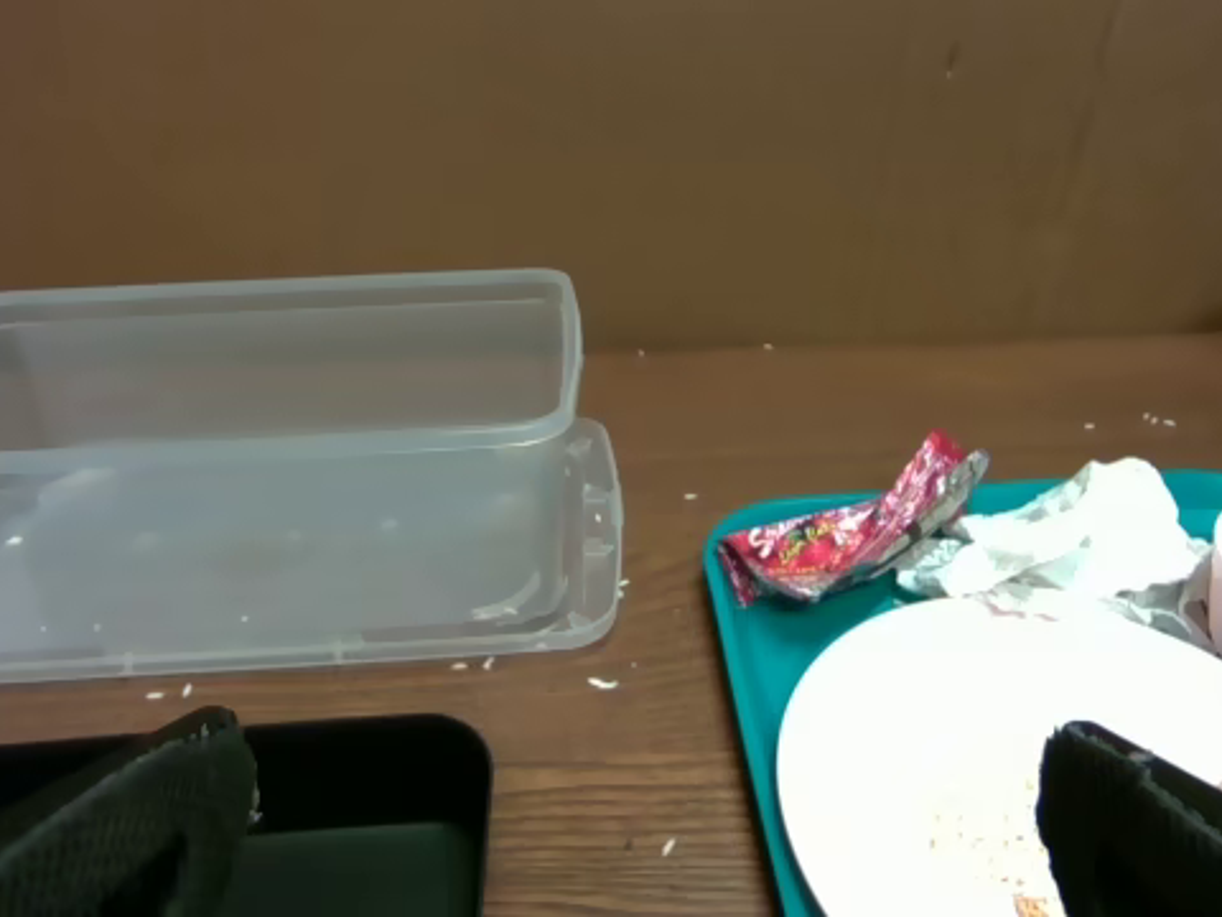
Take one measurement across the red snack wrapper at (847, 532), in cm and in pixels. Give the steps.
Actual size ≈ 13.3 cm
Endpoints: (736, 589), (985, 463)
Apparent size = √((985 - 736)² + (589 - 463)²) = 279 px
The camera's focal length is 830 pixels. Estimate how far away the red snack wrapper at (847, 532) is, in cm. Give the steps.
Depth = focal length · actual size / apparent size = 830 · 13.3 / 279 = 39.6 cm
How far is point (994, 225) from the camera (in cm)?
58.5
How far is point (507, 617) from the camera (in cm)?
35.8
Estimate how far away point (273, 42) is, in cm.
50.2
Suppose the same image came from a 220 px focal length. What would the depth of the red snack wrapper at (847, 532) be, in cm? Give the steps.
Depth = focal length · actual size / apparent size = 220 · 13.3 / 279 = 10.5 cm
